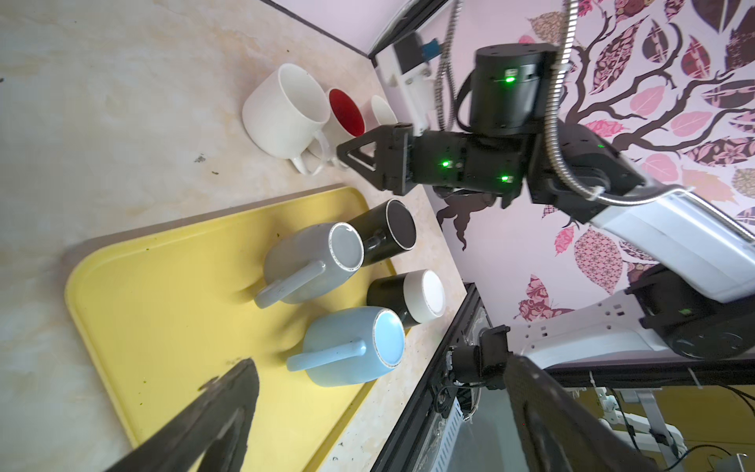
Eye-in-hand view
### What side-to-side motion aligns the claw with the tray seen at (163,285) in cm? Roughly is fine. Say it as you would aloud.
Left by nineteen centimetres

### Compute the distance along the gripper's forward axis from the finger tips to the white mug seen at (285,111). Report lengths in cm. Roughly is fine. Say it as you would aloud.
Twenty-nine centimetres

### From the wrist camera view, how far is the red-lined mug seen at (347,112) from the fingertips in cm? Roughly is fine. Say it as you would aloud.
Forty-four centimetres

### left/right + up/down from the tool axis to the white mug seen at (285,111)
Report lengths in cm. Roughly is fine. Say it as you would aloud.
Left by twelve centimetres, up by six centimetres

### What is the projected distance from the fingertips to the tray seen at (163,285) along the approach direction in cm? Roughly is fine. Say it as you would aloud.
Thirteen centimetres

